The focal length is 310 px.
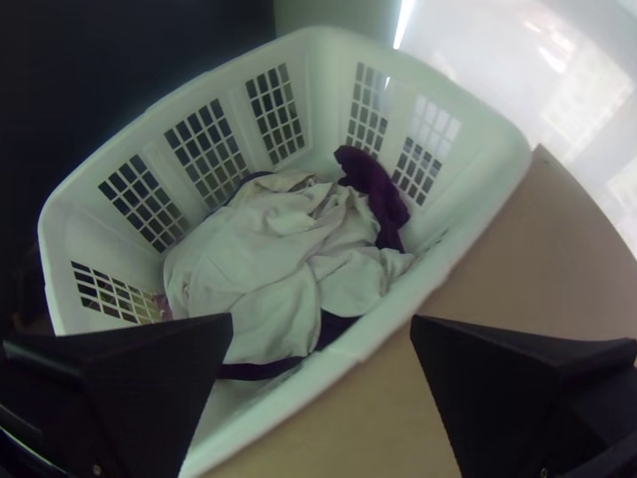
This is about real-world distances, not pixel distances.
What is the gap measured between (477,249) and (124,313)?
442 mm

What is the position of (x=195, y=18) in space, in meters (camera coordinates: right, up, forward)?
(-0.358, 0.647, 0.667)

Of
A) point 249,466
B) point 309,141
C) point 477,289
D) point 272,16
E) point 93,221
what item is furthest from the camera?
point 272,16

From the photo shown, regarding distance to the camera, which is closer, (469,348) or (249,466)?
(469,348)

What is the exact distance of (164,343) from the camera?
65mm

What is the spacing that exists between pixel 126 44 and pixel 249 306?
75.4cm

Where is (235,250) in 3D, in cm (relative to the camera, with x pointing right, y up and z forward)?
(-12.1, -1.6, 43.4)

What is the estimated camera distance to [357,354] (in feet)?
0.679

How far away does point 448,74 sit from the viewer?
59.1 cm

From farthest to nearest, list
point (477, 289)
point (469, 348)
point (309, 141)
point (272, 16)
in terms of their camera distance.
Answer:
point (272, 16) > point (309, 141) > point (477, 289) > point (469, 348)

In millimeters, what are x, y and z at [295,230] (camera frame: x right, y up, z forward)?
(-35, 12, 450)

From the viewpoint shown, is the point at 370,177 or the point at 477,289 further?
the point at 370,177

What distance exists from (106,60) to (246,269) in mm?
697

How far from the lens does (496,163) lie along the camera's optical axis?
31.2 centimetres

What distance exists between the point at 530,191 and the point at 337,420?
32.1 cm

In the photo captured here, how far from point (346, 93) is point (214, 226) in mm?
320

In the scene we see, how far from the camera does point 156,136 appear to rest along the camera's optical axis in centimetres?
37.9

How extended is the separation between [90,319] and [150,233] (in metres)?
0.227

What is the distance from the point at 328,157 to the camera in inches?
23.81

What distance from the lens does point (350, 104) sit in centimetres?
50.3

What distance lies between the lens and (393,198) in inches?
19.94

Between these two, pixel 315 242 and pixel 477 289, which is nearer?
pixel 477 289

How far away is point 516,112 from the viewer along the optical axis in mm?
513
